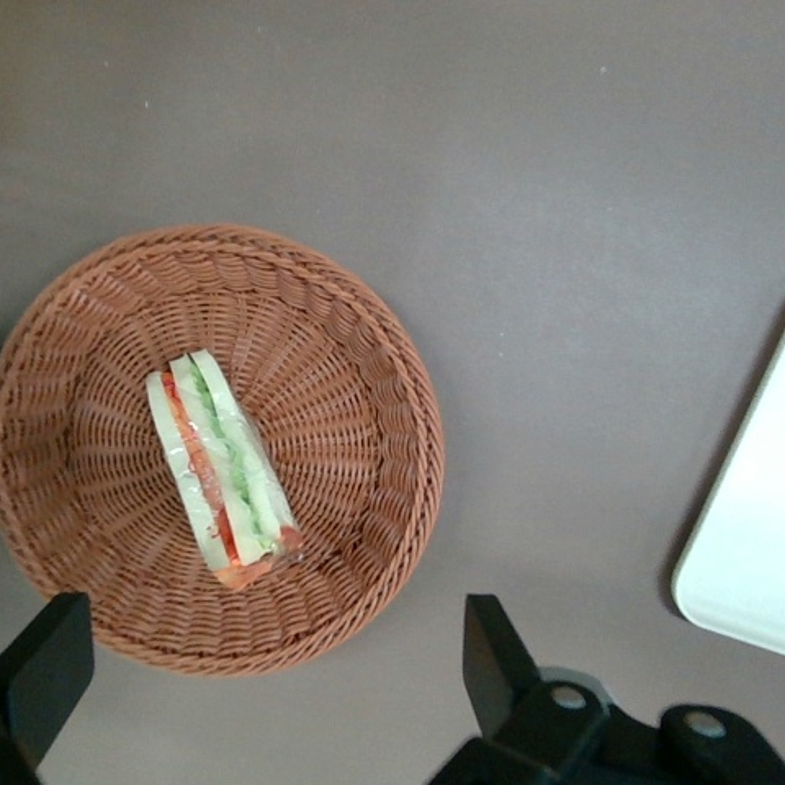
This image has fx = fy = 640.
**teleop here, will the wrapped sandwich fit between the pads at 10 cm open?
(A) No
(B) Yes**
B

